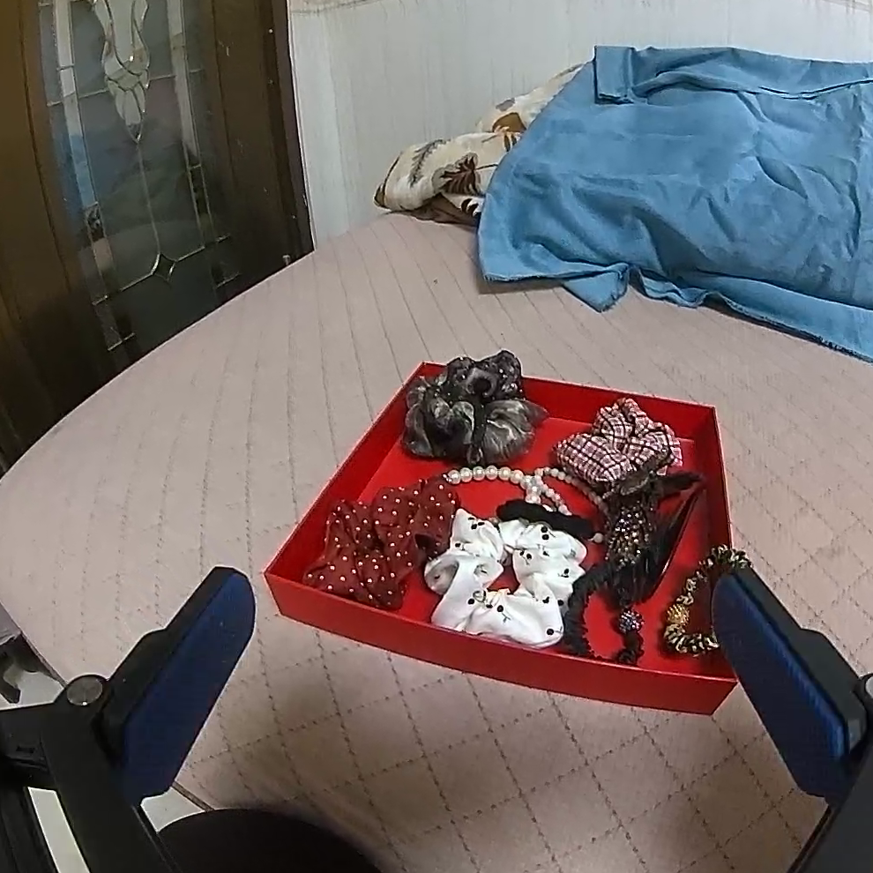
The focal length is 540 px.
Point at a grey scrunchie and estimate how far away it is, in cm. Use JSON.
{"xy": [469, 406], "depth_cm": 36.7}
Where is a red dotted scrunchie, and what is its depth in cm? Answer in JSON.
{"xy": [376, 552], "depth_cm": 27.4}
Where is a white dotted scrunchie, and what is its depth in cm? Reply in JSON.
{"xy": [504, 587], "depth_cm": 27.6}
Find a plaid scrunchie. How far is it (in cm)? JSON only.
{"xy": [615, 446], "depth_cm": 35.4}
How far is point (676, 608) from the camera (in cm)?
26.4
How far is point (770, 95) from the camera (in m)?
0.66
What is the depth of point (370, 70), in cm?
100.7
